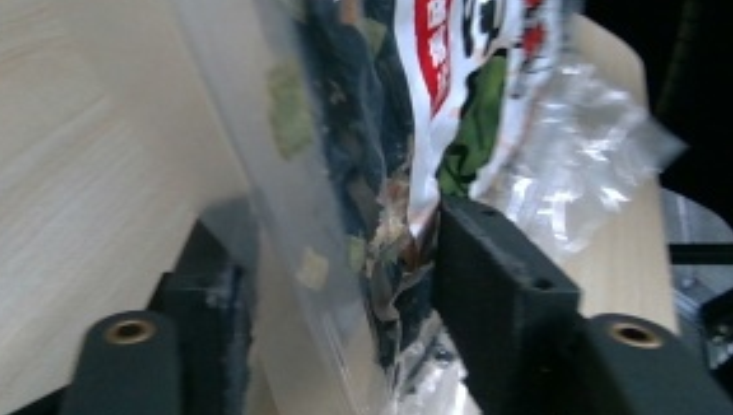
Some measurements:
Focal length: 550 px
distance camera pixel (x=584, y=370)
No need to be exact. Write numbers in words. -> Three inches
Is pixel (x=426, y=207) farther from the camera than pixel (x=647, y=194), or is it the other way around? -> Pixel (x=647, y=194)
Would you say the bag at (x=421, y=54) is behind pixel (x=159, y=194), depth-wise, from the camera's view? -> No
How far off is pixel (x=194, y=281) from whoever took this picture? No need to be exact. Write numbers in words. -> Three inches
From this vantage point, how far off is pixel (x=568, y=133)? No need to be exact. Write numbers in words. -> Twelve inches
